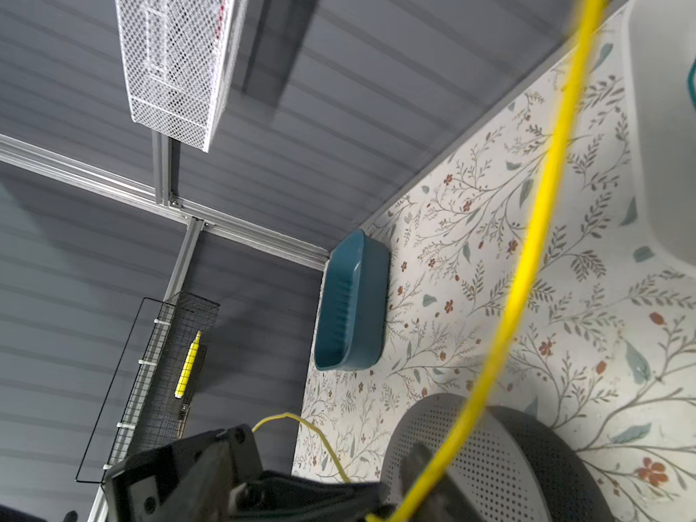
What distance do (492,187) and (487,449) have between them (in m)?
0.297

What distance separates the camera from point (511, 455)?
0.255 m

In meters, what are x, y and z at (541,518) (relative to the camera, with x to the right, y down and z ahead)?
(0.121, 0.153, 0.226)

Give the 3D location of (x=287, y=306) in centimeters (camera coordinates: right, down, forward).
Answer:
(-17.4, 11.8, 94.3)

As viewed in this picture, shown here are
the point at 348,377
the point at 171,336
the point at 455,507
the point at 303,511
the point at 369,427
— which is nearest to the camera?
the point at 455,507

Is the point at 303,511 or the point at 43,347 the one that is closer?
the point at 303,511

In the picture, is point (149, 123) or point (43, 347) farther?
point (43, 347)

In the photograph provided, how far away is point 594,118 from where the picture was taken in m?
0.356

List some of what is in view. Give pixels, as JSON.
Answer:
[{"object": "yellow cable", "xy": [536, 234]}]

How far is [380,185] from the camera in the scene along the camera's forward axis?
0.733 meters

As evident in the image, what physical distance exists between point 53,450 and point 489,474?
80.5 cm

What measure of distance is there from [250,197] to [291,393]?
482mm

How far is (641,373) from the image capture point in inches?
10.35

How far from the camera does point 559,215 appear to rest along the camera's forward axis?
0.359 m

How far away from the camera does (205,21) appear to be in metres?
0.322

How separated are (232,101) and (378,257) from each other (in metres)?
0.355

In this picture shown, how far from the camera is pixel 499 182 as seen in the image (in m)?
0.445

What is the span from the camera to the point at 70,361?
0.680 metres
